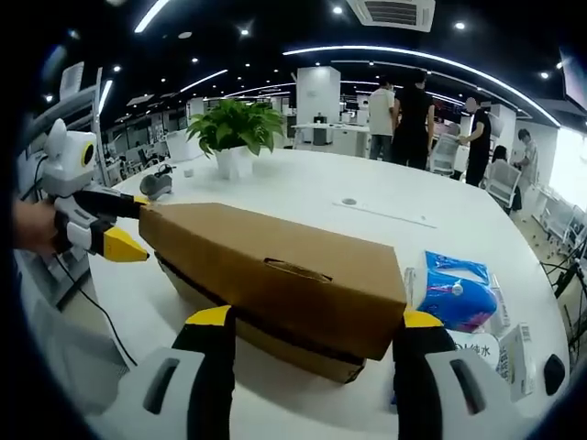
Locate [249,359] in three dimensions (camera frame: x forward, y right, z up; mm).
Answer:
(181, -71, -162)

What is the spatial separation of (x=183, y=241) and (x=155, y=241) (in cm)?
6.0

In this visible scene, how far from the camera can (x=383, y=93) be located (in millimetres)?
1932

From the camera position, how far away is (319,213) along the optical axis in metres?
0.472

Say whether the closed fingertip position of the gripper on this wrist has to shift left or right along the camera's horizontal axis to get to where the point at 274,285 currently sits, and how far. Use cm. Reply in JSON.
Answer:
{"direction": "left", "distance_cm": 2.9}

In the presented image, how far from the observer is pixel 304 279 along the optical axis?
0.295 feet

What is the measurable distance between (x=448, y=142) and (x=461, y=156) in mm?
2492

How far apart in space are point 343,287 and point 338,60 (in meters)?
5.786

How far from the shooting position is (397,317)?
0.250ft

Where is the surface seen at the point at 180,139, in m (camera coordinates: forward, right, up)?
(1.026, -0.889, 0.585)

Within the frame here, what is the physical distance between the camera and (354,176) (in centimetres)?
71.2

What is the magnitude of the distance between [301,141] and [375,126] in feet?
7.607

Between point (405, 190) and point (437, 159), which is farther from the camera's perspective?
point (437, 159)

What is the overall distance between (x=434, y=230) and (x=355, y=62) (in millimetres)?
5611

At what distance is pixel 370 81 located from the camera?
4881 mm

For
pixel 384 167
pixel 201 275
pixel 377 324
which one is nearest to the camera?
pixel 377 324

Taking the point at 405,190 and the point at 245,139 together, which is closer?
the point at 245,139

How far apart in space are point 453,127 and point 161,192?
3653 millimetres

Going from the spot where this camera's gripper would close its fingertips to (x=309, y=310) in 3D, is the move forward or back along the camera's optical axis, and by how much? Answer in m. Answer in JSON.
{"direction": "back", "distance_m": 0.037}

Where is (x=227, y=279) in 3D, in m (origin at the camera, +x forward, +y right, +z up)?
(0.109, -0.050, -0.034)

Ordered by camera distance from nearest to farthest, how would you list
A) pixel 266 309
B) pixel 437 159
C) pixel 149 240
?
pixel 266 309 < pixel 149 240 < pixel 437 159

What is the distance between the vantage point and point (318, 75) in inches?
170.18

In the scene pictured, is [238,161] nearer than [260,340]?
No

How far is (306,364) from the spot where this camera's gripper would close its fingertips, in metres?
0.087

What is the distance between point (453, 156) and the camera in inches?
73.81

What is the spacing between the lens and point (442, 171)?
1963mm

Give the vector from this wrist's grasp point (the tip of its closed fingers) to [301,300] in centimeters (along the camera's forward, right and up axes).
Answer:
(-3.6, -1.5, 1.7)
